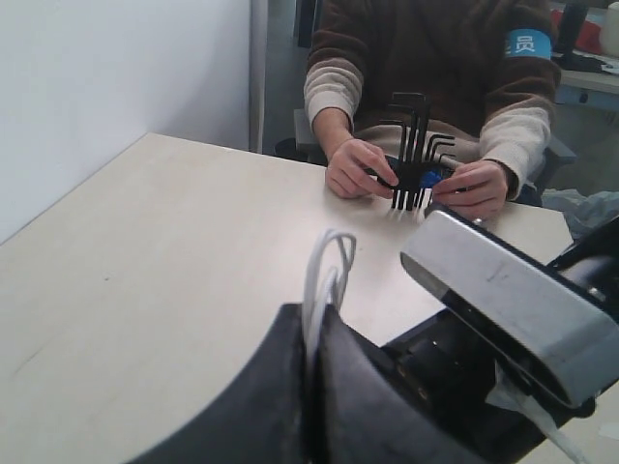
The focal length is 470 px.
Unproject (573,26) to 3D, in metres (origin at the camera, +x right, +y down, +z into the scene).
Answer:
(0.739, -0.512, 1.339)

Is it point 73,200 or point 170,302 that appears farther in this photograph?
point 73,200

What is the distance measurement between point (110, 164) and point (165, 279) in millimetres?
286

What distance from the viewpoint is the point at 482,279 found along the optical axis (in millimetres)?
190

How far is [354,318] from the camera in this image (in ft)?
1.68

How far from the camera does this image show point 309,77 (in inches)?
39.63

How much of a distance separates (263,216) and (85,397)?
0.32 metres

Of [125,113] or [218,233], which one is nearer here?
[218,233]

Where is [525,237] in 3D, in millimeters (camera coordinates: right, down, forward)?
(304, 38, 669)

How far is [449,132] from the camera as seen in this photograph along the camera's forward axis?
37.90 inches

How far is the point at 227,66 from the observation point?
1.12 m

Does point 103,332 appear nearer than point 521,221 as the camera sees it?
Yes

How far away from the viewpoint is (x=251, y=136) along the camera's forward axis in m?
1.41

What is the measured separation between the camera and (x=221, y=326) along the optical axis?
19.25 inches

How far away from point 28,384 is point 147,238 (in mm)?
217

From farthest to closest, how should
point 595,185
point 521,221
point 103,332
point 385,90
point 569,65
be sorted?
point 595,185, point 569,65, point 385,90, point 521,221, point 103,332

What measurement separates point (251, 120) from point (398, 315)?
3.196 ft

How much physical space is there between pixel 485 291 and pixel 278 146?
4.769 ft

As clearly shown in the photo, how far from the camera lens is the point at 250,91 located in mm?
1318

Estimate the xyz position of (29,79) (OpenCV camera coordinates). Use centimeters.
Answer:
(-32.0, -15.0, 55.3)

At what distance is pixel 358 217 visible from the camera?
672 mm

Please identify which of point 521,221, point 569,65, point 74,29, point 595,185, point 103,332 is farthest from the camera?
point 595,185
